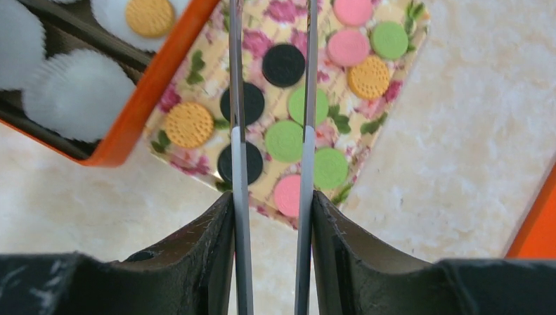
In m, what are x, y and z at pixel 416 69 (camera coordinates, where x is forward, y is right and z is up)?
(0.354, 0.164, 0.104)

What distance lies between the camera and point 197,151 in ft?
1.039

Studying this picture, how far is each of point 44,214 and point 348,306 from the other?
34.0cm

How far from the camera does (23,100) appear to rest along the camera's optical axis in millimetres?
280

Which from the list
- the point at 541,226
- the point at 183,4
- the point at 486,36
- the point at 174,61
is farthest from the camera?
the point at 486,36

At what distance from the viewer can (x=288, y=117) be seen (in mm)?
327

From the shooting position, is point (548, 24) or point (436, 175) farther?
point (548, 24)

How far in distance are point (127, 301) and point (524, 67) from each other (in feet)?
1.592

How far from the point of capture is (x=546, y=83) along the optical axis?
37.4cm

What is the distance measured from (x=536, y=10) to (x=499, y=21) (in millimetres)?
57

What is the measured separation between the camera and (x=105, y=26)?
30.0 cm

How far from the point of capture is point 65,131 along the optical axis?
0.932ft

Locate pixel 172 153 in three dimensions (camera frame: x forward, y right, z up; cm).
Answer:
(31.4, -10.8, 0.4)

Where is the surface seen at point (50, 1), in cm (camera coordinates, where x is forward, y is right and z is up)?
(30.3, -22.7, 15.6)

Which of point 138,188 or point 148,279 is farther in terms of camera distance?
point 138,188

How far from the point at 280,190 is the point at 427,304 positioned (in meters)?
0.280

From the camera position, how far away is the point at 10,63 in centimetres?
28.9

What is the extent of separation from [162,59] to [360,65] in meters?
0.202

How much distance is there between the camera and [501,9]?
37.4cm

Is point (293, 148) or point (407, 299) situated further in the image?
point (293, 148)

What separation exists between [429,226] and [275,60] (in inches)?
9.96

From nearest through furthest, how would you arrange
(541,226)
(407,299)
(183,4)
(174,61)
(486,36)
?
(407,299), (174,61), (183,4), (541,226), (486,36)

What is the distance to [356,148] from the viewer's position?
0.335 metres
